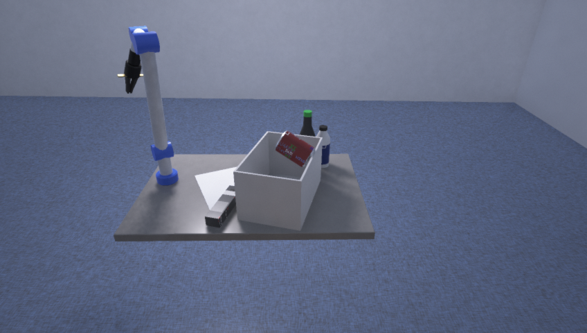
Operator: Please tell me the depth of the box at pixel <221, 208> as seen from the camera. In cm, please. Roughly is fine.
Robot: About 109 centimetres from the camera.
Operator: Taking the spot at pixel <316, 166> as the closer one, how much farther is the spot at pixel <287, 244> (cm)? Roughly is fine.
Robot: That's about 100 centimetres.
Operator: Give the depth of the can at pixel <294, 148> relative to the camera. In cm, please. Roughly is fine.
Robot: About 110 centimetres from the camera.
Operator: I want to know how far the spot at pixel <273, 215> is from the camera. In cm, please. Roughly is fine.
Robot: The camera is 106 centimetres from the spot at pixel <273, 215>.
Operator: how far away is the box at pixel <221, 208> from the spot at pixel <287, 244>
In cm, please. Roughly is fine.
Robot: 116 centimetres
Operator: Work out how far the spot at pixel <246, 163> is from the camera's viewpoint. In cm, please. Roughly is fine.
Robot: It's roughly 110 centimetres from the lens.
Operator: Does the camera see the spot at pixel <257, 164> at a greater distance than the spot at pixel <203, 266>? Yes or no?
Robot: no
